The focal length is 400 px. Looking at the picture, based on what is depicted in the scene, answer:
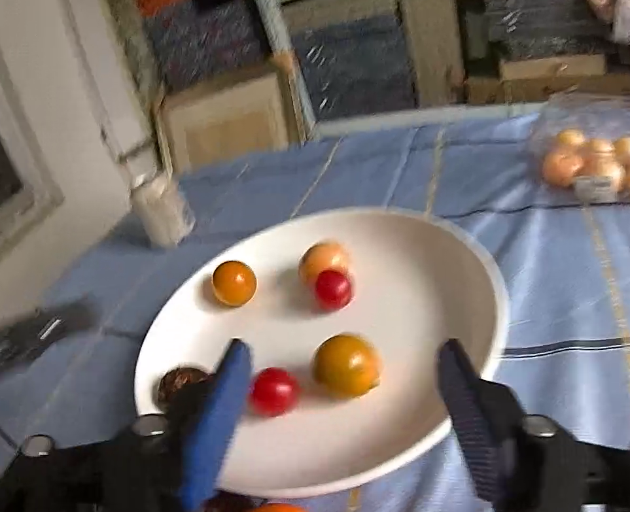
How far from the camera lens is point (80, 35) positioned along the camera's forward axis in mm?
1174

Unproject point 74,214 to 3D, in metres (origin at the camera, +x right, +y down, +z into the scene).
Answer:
(-0.878, -0.147, 1.274)

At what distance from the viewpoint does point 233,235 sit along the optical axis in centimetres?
46.2

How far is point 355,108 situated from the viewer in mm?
1325

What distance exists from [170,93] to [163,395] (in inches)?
63.09

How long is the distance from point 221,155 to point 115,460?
147.3 centimetres

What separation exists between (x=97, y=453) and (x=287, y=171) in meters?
0.524

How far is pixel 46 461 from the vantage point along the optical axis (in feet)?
0.212

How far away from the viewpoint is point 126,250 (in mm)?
522

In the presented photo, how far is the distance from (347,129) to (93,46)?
105.8 centimetres

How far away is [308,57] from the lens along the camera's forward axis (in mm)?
1262

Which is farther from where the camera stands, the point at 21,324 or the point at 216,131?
the point at 216,131

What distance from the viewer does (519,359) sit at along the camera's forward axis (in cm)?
21.6

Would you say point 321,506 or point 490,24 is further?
point 490,24

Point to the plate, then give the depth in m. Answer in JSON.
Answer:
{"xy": [415, 276], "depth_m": 0.296}

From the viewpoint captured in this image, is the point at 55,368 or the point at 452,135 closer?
the point at 55,368

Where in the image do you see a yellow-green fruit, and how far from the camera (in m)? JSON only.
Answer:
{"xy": [347, 366], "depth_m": 0.213}

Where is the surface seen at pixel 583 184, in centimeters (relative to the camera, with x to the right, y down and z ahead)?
(24.2, -6.4, 30.2)

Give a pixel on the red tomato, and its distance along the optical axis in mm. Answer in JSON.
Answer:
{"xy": [274, 392], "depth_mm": 220}

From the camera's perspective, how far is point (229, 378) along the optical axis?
0.101m
